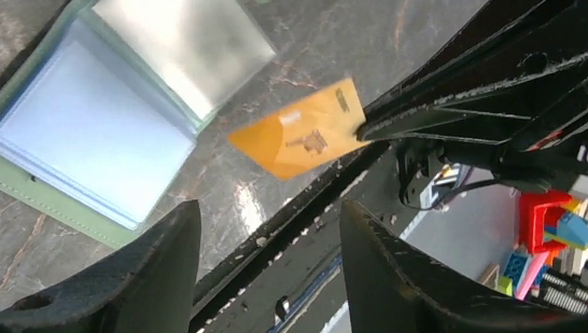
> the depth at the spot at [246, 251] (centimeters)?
Around 34.6 cm
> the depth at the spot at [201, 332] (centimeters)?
Around 32.6 cm
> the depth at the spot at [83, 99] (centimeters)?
Around 21.3 cm
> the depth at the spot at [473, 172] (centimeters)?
Around 63.3 cm
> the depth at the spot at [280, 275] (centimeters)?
Around 37.8 cm
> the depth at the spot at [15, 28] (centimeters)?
Around 19.4 cm
